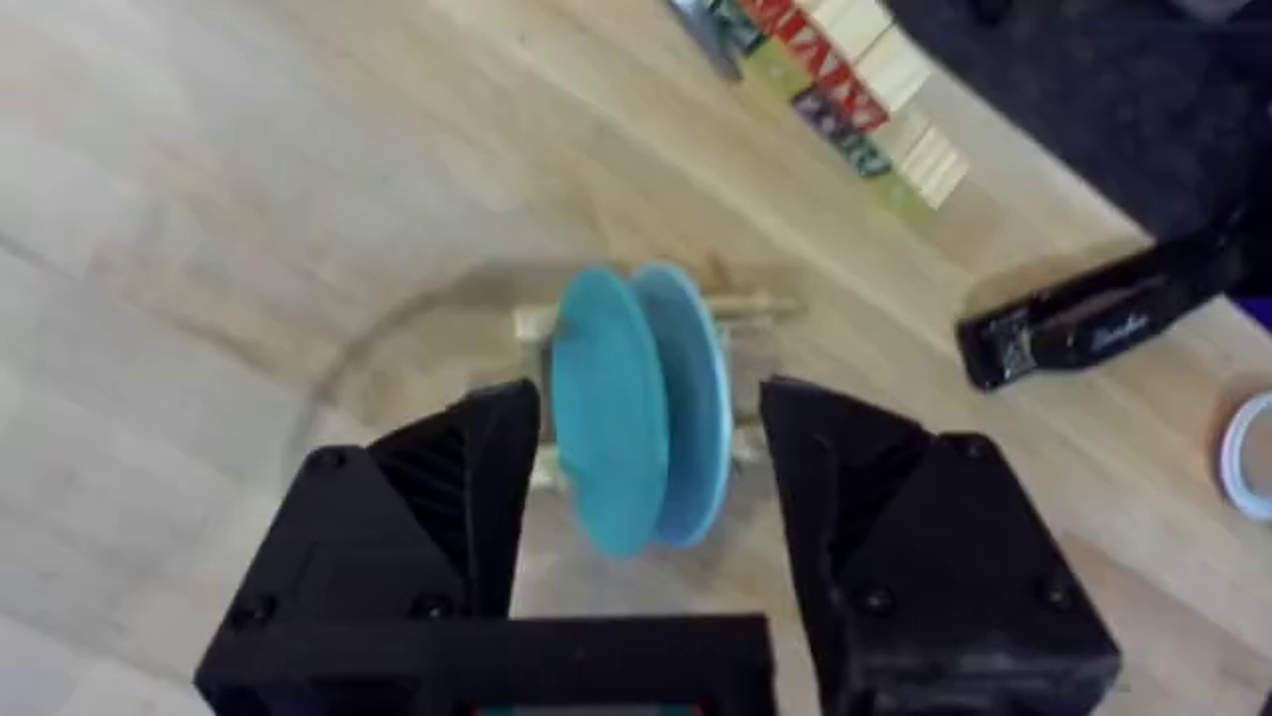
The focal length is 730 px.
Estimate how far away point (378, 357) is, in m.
0.328
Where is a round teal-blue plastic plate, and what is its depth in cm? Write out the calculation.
Position in the image: (607, 370)
Opposite edges: (597, 267), (623, 554)
Size in pixels = √((623 - 597)² + (554 - 267)²) = 288 px
True size ≈ 10.9 cm
Depth = focal length × true size / size in pixels = 730 × 10.9 / 288 = 27.6 cm
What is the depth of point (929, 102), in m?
0.396
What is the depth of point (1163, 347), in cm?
44.7
